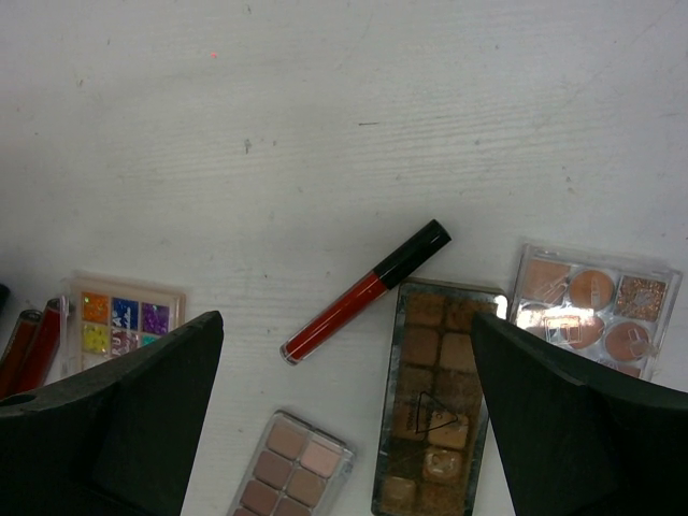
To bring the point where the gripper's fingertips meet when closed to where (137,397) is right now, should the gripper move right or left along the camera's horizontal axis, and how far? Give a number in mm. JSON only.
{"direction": "left", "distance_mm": 44}

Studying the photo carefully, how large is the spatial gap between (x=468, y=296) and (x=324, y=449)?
11.4 cm

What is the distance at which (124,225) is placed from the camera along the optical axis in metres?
0.235

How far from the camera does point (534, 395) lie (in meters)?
0.099

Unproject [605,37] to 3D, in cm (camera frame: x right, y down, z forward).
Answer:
(11.1, -9.7, 18.1)

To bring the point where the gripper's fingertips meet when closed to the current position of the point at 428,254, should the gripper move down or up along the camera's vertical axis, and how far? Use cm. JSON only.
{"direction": "up", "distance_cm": 2.6}

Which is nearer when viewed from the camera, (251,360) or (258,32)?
(258,32)

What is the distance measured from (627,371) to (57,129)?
320 millimetres

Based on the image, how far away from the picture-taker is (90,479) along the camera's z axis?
0.246 feet

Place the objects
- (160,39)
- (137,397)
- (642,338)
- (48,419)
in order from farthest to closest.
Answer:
1. (160,39)
2. (642,338)
3. (137,397)
4. (48,419)

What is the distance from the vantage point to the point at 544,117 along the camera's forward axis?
189 mm

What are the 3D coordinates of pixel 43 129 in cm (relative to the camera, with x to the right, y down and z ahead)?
(-17.2, -7.4, 23.5)

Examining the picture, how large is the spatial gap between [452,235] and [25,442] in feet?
0.581

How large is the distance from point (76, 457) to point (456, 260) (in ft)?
0.556

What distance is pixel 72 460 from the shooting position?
0.070m

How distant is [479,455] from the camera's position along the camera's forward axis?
212mm

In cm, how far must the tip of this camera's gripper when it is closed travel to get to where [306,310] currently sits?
7.6

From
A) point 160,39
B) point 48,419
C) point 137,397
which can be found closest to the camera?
point 48,419

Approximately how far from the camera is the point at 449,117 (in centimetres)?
19.7

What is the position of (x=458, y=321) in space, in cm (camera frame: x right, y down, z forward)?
(5.3, 2.9, 20.4)

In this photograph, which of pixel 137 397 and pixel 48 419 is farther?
pixel 137 397

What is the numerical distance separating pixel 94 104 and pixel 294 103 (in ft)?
0.372

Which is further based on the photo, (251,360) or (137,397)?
(251,360)

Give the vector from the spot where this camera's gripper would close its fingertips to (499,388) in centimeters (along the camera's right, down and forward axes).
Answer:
(4.6, 1.4, -2.6)

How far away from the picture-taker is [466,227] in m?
0.202

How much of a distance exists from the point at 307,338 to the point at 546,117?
154 millimetres

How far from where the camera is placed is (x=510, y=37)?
0.615 ft
